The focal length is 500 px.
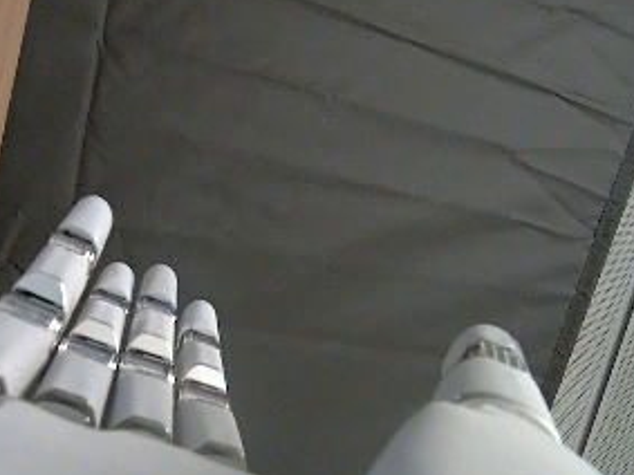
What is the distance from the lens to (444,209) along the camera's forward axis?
762mm

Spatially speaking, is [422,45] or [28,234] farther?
[422,45]

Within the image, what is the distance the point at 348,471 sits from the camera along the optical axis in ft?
2.439

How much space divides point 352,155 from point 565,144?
0.325m

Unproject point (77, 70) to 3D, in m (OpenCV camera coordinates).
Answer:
(-0.275, -0.177, 0.556)

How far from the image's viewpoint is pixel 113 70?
572 mm

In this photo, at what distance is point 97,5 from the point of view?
561 millimetres

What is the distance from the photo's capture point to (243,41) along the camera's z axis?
63.3 cm

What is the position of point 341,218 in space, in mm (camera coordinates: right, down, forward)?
(27, -20, 702)

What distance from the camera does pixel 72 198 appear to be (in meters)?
0.561

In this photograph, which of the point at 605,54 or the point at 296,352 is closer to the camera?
the point at 296,352

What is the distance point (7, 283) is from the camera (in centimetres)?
53.6

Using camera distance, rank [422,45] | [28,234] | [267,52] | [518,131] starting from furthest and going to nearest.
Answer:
[518,131]
[422,45]
[267,52]
[28,234]

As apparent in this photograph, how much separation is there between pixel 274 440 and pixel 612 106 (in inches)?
25.73

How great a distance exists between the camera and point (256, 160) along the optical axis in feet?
2.130

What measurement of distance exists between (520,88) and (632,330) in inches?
40.62

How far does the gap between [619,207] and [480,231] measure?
23.6cm

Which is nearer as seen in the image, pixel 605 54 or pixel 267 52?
pixel 267 52

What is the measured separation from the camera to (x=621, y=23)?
846mm

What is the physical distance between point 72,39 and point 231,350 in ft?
1.306

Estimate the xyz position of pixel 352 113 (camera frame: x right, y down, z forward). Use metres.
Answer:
(0.038, -0.143, 0.697)

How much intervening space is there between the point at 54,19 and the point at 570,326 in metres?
0.833

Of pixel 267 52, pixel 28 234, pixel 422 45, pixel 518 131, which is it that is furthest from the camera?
pixel 518 131
